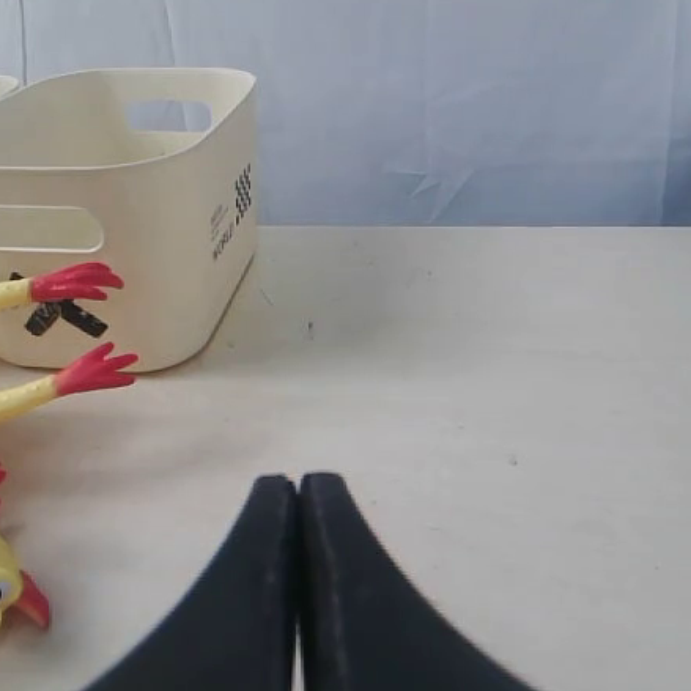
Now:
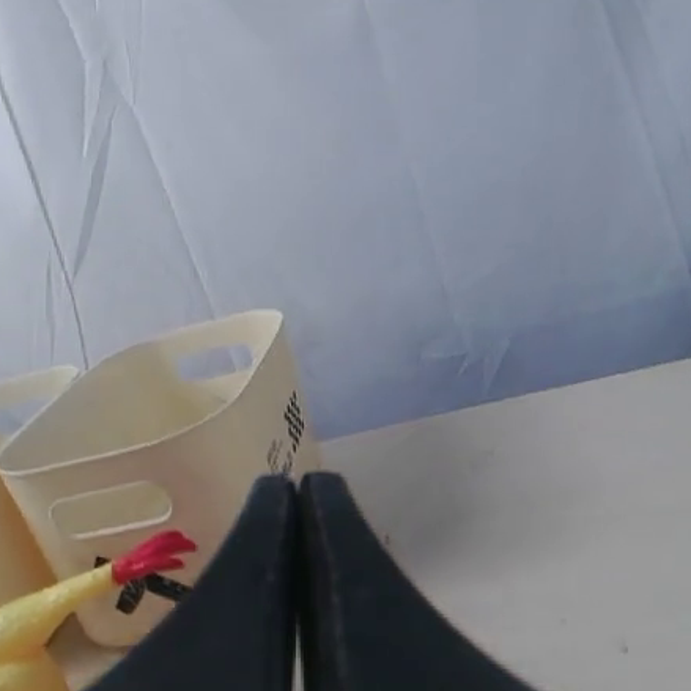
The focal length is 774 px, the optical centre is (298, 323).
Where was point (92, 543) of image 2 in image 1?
[10, 257]
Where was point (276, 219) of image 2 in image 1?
out of view
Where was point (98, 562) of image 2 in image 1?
[14, 277]
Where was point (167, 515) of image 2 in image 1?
[97, 247]
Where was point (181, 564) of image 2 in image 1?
[104, 297]
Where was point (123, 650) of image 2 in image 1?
[24, 372]
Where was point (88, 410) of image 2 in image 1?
[24, 125]
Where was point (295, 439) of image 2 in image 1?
[239, 212]
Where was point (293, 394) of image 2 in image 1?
[248, 166]
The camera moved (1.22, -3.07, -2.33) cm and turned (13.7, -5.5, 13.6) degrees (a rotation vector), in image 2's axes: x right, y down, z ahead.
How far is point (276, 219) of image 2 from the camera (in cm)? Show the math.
In image 1: out of view, so can't triangulate
Estimated depth ≈ 78.8 cm
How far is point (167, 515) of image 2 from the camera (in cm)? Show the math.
In image 1: (97, 247)
Lens distortion: small
Corrected for the turn = (97, 247) rotated by (-13.7, 5.5, -13.6) degrees = (182, 472)
Shift in y = 472 - 515 = -43 px
Pixels from centre = 472 - 323 = 149 px
Depth = (focal length · move down - pixels from centre · move ahead) / shift = (774 · (-3.07) - 149 · (-2.33)) / (-43) = (-2376.18 - (-347.17)) / (-43) = -2029.01 / (-43) = 47.2 cm
